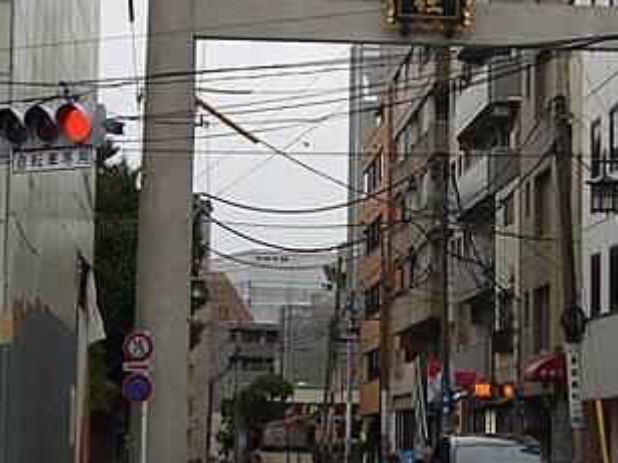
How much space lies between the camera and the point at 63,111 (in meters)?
17.0

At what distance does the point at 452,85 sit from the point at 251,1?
3762 cm

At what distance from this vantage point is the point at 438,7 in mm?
27417

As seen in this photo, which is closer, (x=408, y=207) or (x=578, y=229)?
(x=578, y=229)

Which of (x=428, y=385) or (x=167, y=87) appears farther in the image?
(x=428, y=385)

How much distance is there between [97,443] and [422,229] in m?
15.5

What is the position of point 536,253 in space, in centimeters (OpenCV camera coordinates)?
(673, 66, 5328)

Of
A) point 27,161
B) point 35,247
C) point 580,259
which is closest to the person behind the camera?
point 27,161

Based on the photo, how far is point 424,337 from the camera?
252 ft

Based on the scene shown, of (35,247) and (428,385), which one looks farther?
(428,385)

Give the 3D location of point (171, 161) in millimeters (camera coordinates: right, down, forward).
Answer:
(-2037, -1044, 26986)

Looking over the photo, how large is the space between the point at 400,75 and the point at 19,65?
5480cm

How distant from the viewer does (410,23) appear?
27.6 meters

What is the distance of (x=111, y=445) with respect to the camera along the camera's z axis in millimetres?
71057

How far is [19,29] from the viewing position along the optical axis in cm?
2217

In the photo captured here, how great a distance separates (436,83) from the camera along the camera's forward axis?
6587 cm

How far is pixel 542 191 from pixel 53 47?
26.2m

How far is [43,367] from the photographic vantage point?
88.9 ft

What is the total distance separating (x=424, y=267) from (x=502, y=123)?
15082mm

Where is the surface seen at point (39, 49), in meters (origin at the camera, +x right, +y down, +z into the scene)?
(-3.83, -2.59, 25.87)

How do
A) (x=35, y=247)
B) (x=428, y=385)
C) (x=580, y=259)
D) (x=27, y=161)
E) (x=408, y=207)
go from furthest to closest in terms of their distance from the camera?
(x=408, y=207)
(x=428, y=385)
(x=580, y=259)
(x=35, y=247)
(x=27, y=161)

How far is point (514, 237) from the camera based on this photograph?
56974mm

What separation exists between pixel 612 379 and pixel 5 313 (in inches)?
1005
